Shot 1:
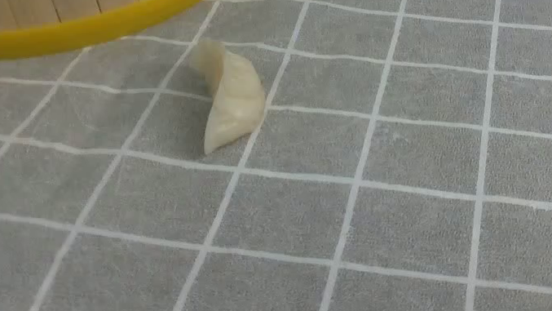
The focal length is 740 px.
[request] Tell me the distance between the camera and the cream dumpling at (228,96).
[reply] Estimated at 314 millimeters.
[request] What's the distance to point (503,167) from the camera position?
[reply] Approximately 291 millimeters.
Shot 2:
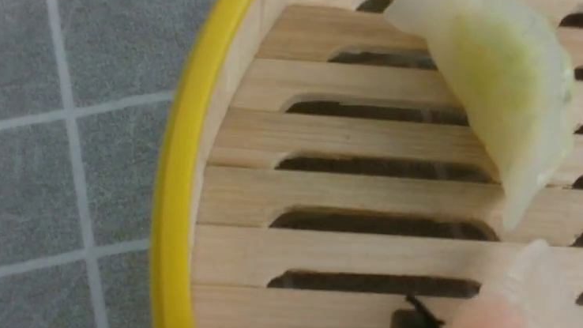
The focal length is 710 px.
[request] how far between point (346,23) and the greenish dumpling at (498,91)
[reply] It's about 42 millimeters.
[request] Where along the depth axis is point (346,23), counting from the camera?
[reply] It's about 179 millimeters away.
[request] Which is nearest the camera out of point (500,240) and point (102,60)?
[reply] Point (500,240) is nearer.
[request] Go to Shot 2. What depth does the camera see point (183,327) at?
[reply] It's 126 millimeters away.
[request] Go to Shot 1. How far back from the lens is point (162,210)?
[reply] Point (162,210) sits about 296 millimeters away.
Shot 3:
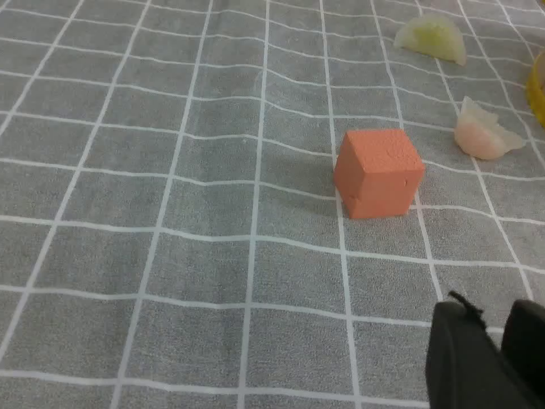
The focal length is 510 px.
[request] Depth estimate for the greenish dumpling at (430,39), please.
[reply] It's about 435 millimeters away.
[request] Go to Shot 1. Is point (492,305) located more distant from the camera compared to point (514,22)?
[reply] no
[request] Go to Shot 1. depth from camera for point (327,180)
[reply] Maybe 297 millimeters.
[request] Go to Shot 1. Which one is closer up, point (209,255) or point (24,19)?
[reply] Point (209,255) is closer to the camera.
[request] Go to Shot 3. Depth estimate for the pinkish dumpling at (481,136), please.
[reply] 343 millimeters, roughly.
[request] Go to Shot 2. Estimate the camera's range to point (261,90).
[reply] Point (261,90) sits about 175 millimeters away.
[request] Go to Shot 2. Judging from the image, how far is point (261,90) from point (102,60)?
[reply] It's about 55 millimeters.
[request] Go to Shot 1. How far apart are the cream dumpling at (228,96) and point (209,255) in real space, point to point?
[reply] They're about 71 millimeters apart.
